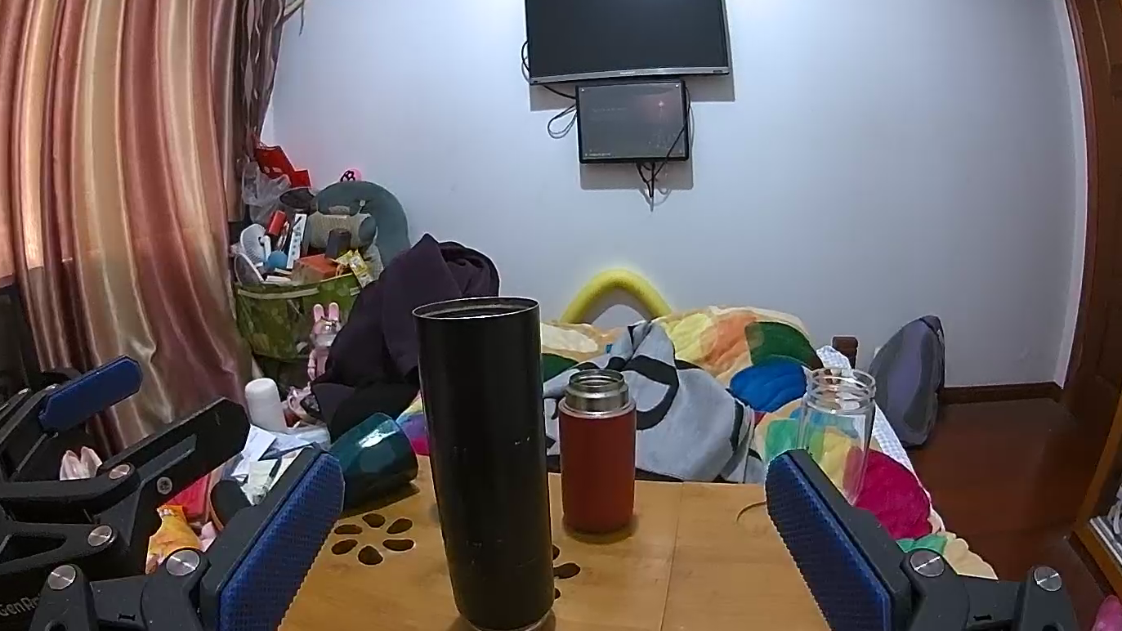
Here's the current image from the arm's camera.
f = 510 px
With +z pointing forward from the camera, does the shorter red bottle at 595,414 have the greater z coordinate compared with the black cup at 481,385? yes
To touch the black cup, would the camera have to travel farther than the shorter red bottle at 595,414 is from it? no
